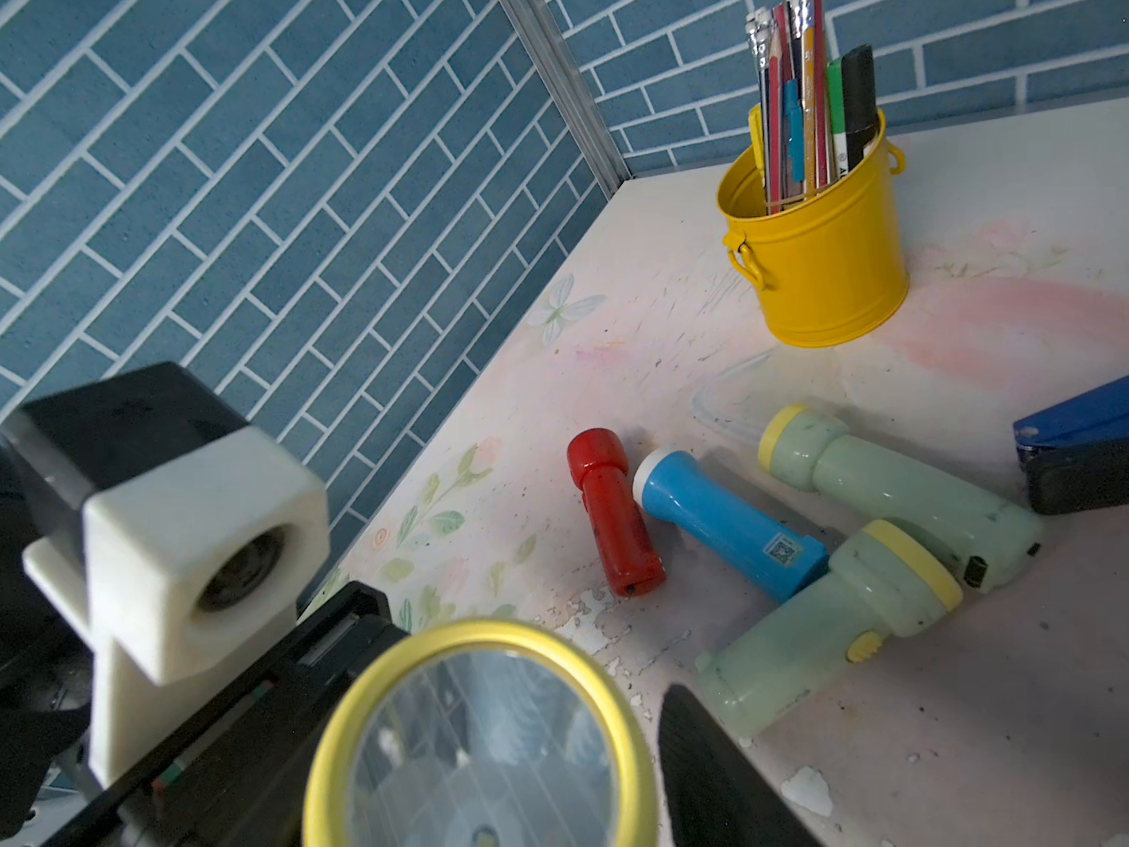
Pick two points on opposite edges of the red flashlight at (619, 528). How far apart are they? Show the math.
Real span ≈ 11.9 cm
Endpoints: (587, 431), (641, 593)
Span in the image = √((641 − 587)² + (593 − 431)²) = 171 px
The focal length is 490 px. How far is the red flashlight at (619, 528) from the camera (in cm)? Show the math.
Distance = focal length × real span ÷ span in the image = 490 × 11.9 ÷ 171 = 34.1 cm
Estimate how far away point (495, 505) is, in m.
0.487
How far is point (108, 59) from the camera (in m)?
0.434
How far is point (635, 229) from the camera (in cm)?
60.6
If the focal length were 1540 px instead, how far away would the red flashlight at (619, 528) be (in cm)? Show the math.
Distance = focal length × real span ÷ span in the image = 1540 × 11.9 ÷ 171 = 107.2 cm
